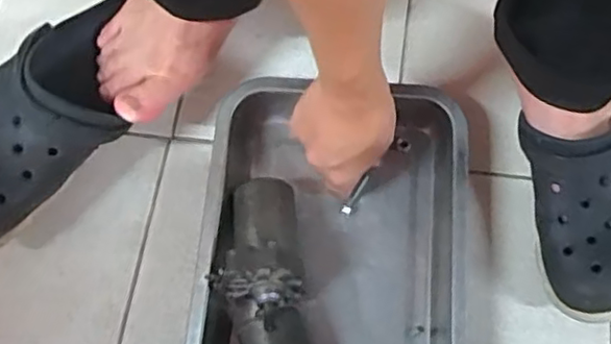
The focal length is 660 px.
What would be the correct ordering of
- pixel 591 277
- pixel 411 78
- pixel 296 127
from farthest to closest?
1. pixel 411 78
2. pixel 296 127
3. pixel 591 277

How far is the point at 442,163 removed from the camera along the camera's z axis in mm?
582

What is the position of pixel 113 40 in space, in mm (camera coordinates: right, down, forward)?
(-164, -117, 593)

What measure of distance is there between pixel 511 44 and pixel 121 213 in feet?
1.193

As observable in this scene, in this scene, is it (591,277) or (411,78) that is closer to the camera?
(591,277)

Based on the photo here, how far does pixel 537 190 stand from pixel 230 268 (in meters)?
0.254

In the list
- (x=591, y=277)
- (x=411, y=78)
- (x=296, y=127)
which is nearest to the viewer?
(x=591, y=277)

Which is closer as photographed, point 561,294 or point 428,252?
point 561,294

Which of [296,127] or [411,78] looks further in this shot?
[411,78]

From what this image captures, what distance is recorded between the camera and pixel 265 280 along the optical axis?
1.707ft

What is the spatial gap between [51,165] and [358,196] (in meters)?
0.249

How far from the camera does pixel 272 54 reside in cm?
64.1

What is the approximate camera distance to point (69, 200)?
23.78 inches

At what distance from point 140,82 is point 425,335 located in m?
0.313

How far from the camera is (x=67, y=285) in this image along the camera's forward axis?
59.9 centimetres

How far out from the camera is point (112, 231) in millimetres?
608

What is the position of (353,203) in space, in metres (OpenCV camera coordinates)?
(0.045, 0.026, 0.592)

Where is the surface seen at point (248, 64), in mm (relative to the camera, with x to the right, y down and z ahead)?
(-52, -105, 642)

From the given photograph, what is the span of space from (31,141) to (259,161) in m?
0.180

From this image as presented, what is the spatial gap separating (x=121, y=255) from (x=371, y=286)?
214 millimetres

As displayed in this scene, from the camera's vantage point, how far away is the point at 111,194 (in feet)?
2.024

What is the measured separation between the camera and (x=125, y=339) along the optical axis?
57.8 centimetres

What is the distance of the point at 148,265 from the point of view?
59.4 centimetres
